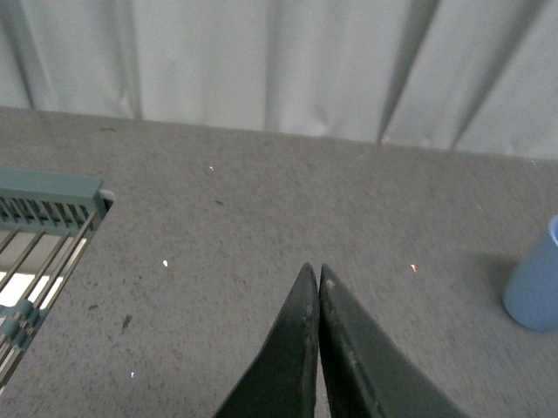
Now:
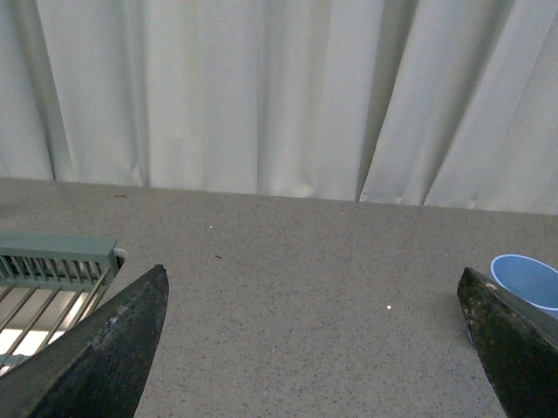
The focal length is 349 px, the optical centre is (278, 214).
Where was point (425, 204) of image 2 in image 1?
[456, 148]
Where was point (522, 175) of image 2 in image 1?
out of view
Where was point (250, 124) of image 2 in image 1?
[258, 45]
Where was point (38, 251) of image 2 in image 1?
[15, 191]
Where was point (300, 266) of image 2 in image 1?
[312, 215]
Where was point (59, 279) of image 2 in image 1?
[42, 221]
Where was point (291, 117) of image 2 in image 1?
[308, 37]
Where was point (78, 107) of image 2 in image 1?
[49, 17]
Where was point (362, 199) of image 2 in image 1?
[384, 141]
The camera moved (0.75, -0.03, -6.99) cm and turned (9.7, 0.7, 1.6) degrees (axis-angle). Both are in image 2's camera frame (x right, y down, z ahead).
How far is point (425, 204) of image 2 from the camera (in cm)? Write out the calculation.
In image 1: (456, 148)
Lens distortion: small
With the camera's turn undone = (456, 148) rotated by (-9.7, -0.7, -1.6) degrees = (446, 203)
Shift in x = 446 - 425 = 21 px
Pixels from centre = 446 - 278 = 168 px
Depth = (focal length × move right - pixels from centre × move ahead) / shift = (349 × 0.75 - 168 × (-6.99)) / 21 = (261.75 - (-1174.32)) / 21 = 1436.07 / 21 = 68.4 cm
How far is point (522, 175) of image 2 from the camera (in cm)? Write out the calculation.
In image 1: out of view, so can't triangulate
Depth by eye ≈ 63.4 cm
